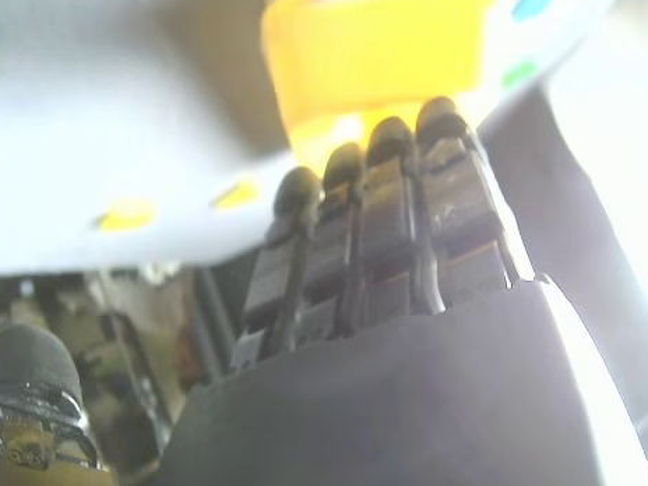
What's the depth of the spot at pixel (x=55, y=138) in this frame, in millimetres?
225 millimeters
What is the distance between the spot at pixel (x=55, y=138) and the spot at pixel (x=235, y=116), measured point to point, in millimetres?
108 millimeters
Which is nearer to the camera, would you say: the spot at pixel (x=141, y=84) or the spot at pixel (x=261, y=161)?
The spot at pixel (x=141, y=84)
